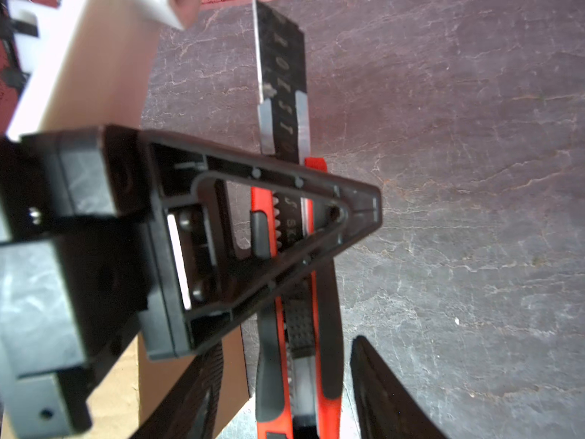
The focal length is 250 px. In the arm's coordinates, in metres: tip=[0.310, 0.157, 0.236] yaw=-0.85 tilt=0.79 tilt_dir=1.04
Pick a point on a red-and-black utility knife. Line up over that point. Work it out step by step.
Red-and-black utility knife: pixel (300, 363)
Going straight down, the gripper lands at: (283, 350)
Error right in the picture ~ 0.005 m
Error up in the picture ~ -0.005 m
Picture right, in the arm's axes = (cos(yaw), sin(yaw)) = (cos(-0.85), sin(-0.85)) = (0.660, -0.751)
Picture up, in the arm's axes = (-sin(yaw), cos(yaw)) = (0.751, 0.660)
Move = error right * picture right + error up * picture up = 0.005 * (0.660, -0.751) + (-0.005) * (0.751, 0.660) = (0.000, -0.007) m
Target = tip + move = (0.310, 0.157) + (0.000, -0.007) = (0.310, 0.150) m
Length of the move = sqrt(0.000**2 + (-0.007)**2) = 0.007 m
Lined up before moving (within 0.02 m)? 0.007 < 0.02, so yes
